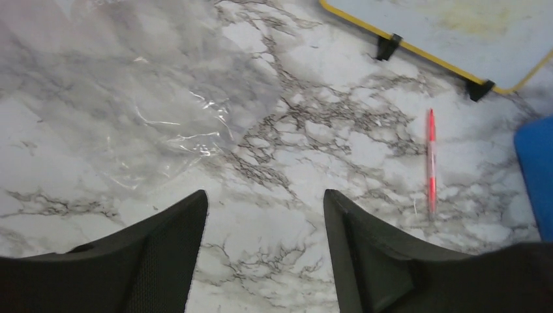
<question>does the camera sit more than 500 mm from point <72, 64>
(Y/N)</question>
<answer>N</answer>
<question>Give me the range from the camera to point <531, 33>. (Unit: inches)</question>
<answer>13.2 in</answer>
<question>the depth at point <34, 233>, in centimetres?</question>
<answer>27.6 cm</answer>
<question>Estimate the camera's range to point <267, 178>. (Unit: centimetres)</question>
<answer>33.0 cm</answer>
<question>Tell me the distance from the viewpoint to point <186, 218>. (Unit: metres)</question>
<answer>0.115 m</answer>
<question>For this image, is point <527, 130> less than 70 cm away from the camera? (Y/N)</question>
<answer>Y</answer>
